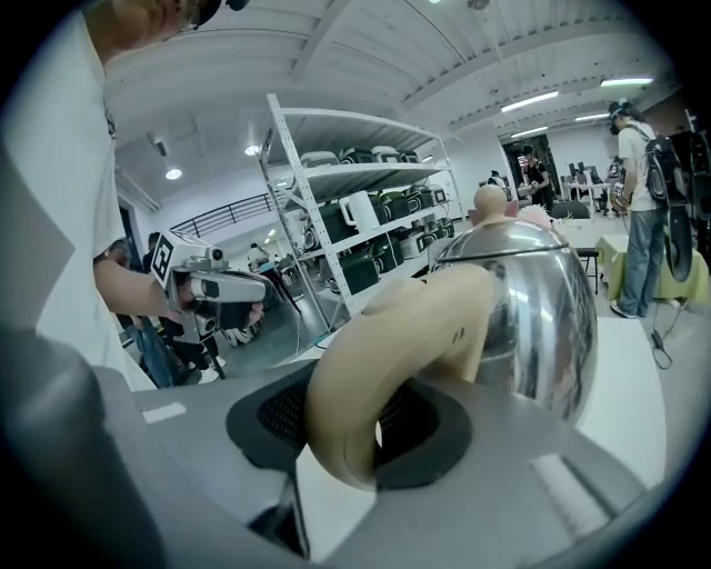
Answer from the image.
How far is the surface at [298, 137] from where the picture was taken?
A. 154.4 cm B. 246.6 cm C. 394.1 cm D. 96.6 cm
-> D. 96.6 cm
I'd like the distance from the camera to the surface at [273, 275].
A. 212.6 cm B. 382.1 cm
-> A. 212.6 cm
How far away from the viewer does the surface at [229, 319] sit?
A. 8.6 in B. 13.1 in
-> A. 8.6 in
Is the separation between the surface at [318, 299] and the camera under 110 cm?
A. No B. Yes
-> A. No
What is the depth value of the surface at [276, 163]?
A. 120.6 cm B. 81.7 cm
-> A. 120.6 cm
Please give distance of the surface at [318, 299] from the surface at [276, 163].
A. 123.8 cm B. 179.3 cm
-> A. 123.8 cm
